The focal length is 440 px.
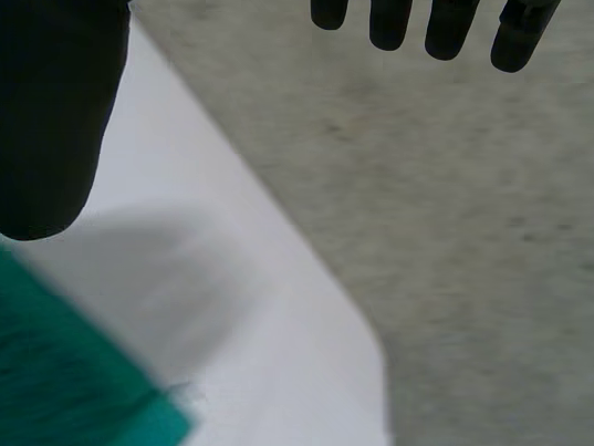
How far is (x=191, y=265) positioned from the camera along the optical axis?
27.0 centimetres

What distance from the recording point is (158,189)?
0.295 m

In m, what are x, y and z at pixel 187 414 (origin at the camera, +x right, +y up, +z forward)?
(-0.047, -0.082, 0.190)

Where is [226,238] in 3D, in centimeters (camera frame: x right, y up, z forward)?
(-5.4, -1.2, 33.6)

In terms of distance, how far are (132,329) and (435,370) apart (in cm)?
43.6

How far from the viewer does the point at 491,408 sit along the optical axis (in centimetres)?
53.0

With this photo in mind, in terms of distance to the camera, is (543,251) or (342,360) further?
(543,251)

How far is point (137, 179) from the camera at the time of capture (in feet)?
0.915

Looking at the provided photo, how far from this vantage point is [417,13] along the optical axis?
1.487ft

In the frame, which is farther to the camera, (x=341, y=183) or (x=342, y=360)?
(x=341, y=183)

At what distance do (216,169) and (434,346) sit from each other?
1.092 feet

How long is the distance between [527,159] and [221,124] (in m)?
0.348

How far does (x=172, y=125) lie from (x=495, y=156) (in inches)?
13.39

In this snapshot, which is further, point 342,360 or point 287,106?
point 287,106

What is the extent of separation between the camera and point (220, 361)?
234mm

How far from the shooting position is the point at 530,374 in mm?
513

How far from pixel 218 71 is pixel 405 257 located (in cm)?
30.8

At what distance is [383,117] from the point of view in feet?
1.583

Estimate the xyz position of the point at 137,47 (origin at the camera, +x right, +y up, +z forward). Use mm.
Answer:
(-168, 185, 453)

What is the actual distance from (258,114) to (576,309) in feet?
1.403

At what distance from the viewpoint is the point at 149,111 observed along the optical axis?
1.203ft
